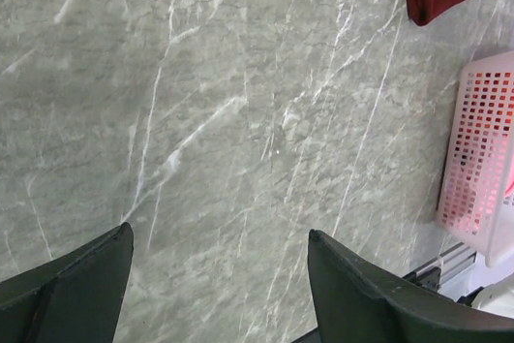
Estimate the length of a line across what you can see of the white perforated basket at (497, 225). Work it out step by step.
Real span ≈ 31.6 cm
Edge pixels: (491, 57), (491, 265)
Span in the image = 265 − 57 = 208 px
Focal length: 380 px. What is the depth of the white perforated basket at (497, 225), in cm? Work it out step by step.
Distance = focal length × real span / span in the image = 380 × 31.6 / 208 = 57.7 cm
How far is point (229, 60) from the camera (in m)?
0.330
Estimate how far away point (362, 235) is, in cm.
53.3
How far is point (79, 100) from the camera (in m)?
0.263
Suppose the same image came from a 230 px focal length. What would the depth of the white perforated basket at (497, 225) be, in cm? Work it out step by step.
Distance = focal length × real span / span in the image = 230 × 31.6 / 208 = 34.9 cm
